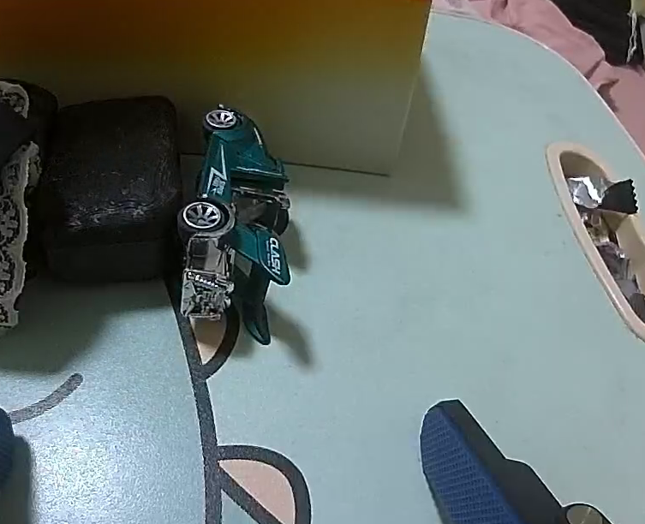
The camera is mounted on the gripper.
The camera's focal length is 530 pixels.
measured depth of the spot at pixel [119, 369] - 12.1 cm
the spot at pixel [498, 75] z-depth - 26.0 cm
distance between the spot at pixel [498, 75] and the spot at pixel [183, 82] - 17.9 cm
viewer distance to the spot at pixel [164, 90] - 15.8 cm
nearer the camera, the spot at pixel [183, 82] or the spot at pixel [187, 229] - the spot at pixel [187, 229]
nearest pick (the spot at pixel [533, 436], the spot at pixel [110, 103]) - the spot at pixel [533, 436]
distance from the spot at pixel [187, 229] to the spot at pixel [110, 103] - 5.9 cm
